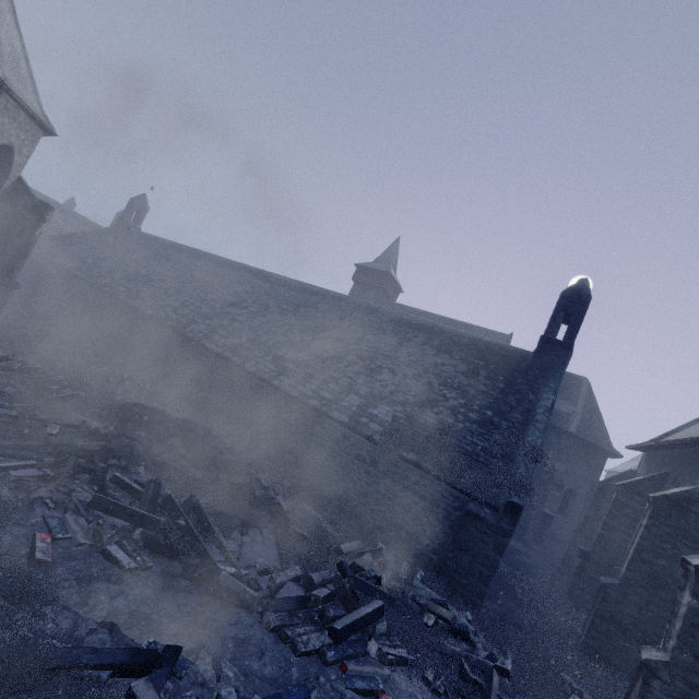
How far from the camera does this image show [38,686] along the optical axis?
11.5ft

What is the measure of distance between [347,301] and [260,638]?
1793 centimetres

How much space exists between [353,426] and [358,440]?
1.71 ft

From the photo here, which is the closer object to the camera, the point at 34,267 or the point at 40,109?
the point at 40,109

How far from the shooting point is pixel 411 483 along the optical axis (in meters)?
11.0

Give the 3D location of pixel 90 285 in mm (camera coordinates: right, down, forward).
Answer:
(-17952, -4422, 24188)

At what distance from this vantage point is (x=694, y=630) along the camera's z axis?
598 centimetres

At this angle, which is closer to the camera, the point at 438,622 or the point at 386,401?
the point at 438,622

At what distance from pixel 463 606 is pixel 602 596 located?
437 cm

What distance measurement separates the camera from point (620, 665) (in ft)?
30.2

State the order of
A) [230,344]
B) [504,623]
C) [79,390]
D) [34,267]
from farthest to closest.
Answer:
[34,267] > [230,344] > [79,390] > [504,623]

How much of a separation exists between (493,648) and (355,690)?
3.68 metres

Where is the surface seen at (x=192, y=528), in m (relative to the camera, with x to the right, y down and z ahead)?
(-3.02, 3.44, 6.73)

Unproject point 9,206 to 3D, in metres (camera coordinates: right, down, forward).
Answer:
(-11.37, -4.76, 11.68)

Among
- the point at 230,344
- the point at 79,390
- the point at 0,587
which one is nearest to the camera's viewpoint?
the point at 0,587

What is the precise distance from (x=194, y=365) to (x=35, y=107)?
35.0 ft

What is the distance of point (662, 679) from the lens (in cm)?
598

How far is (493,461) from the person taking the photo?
1103cm

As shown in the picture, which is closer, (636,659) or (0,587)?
(0,587)

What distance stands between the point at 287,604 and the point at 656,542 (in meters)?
10.1

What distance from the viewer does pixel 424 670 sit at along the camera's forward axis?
6.10m

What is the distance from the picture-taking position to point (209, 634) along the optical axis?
5.16 m

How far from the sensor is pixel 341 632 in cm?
600
